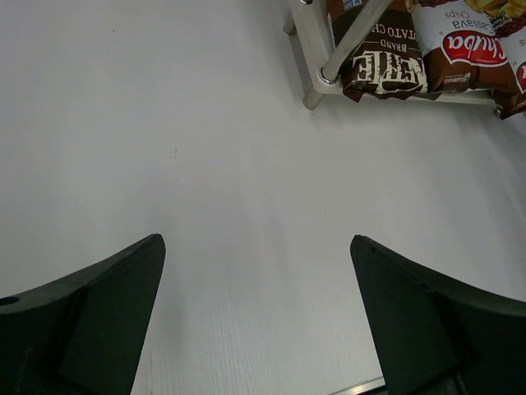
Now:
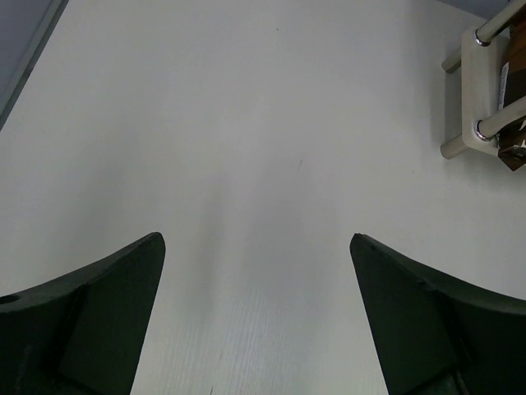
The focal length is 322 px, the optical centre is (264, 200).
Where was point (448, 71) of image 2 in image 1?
[290, 33]
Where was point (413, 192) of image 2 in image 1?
[290, 146]
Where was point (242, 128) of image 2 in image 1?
[104, 135]
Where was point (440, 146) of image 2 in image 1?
[302, 99]
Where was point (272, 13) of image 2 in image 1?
[103, 15]
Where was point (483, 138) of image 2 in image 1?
[330, 82]
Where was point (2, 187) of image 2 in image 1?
out of view
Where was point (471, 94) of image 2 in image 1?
[309, 47]
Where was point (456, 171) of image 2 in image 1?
[322, 118]
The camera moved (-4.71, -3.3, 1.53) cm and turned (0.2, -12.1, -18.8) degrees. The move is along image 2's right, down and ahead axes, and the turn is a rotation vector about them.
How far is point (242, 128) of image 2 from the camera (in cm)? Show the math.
Same point in image 1: (104, 135)
Lens distortion: small
Corrected for the turn = (104, 135) rotated by (-0.2, 12.1, 18.8) degrees = (207, 106)
Parallax in x = 207 − 242 = -35 px
Pixels from centre = 207 − 264 = -57 px
Depth = (focal length × move right − pixels from centre × move ahead) ÷ parallax = (322 × (-4.71) − (-57) × 1.53) ÷ (-35) = (-1516.62 − (-87.21)) ÷ (-35) = -1429.41 ÷ (-35) = 40.8 cm
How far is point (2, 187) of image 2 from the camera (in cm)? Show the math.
Same point in image 1: out of view, so can't triangulate
Depth ≈ 32.7 cm
